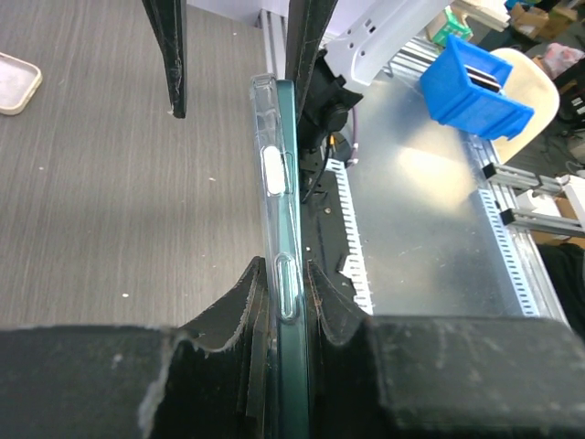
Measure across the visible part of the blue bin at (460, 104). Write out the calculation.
True span ≈ 24.9 cm
Edge pixels: (427, 69), (529, 120)
Span in pixels = √((529 − 427)² + (120 − 69)²) = 114 px
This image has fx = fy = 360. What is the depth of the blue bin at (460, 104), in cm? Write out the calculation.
Depth = focal length × true span ÷ span in pixels = 360 × 24.9 ÷ 114 = 78.6 cm
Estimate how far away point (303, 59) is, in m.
0.166
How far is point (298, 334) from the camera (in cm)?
10.0
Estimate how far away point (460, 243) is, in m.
0.648
